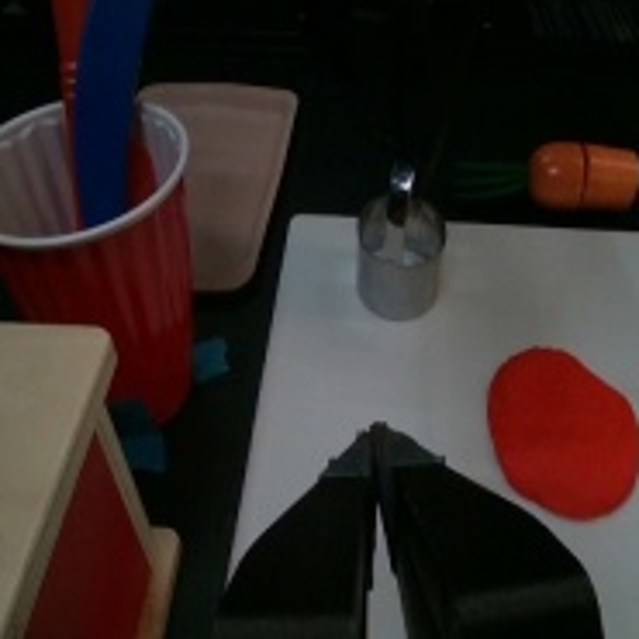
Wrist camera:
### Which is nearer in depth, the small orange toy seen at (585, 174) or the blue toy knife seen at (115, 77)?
The blue toy knife is closer.

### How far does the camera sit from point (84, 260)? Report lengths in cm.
About 22.4 cm from the camera.

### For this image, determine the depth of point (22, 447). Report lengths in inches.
Around 6.3 in.

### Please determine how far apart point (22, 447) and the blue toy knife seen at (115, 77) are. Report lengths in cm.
Around 14.8 cm, point to point.

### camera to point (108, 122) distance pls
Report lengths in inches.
10.3 in.

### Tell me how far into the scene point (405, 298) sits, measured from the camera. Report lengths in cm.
It's 32.7 cm away.

